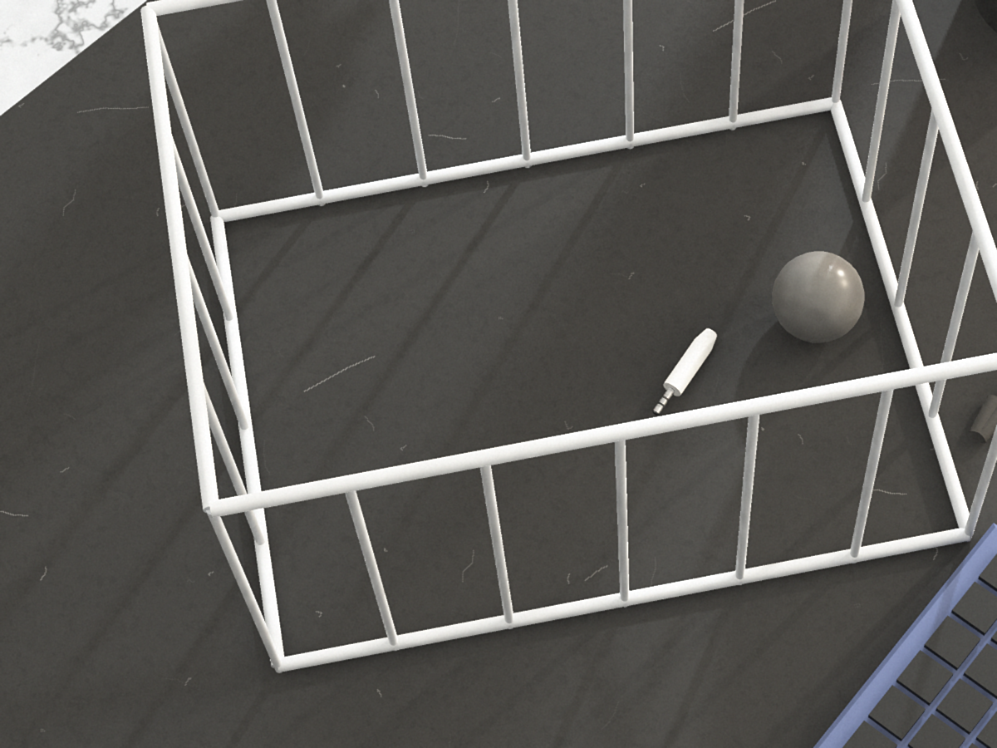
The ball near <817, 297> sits 930 millimetres from the camera.
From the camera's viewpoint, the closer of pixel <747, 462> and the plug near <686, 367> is pixel <747, 462>.
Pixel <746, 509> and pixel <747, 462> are 41 millimetres apart.
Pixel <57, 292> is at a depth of 999 millimetres.
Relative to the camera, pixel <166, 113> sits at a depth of 845 millimetres.
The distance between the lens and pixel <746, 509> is 843 millimetres.
